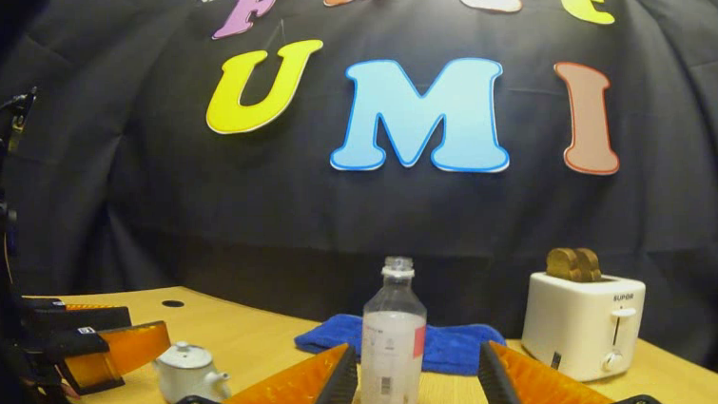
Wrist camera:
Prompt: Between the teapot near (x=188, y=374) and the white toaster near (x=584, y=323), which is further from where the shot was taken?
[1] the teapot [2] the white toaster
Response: [2]

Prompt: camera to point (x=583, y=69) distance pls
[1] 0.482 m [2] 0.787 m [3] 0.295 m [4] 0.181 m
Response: [1]

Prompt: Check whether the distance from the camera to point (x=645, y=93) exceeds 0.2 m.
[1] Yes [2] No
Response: [1]

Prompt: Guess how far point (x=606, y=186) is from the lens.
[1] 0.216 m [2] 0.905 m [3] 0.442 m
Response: [3]

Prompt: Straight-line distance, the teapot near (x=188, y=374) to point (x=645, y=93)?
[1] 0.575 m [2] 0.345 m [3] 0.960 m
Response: [3]

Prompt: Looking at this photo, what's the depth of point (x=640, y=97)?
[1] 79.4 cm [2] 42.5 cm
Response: [2]

